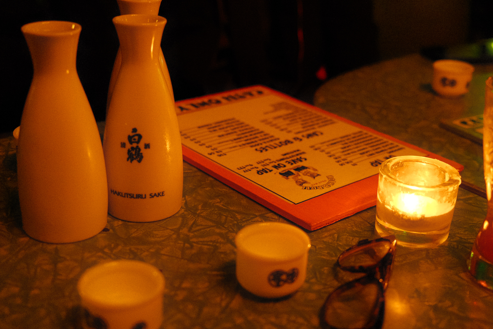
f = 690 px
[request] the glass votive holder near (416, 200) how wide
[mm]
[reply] ~64 mm.
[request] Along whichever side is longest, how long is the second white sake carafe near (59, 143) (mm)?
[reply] ~143 mm.
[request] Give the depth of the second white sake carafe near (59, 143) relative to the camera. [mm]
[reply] ~444 mm.
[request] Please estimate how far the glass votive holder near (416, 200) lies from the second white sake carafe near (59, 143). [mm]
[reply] ~245 mm.
